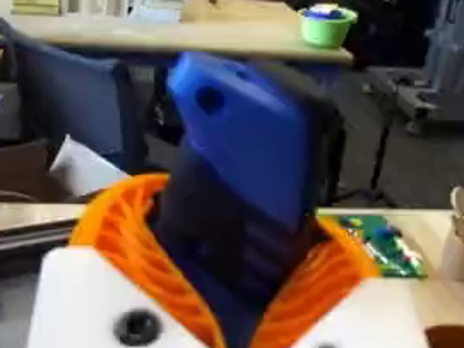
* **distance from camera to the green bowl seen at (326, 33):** 85.3 in
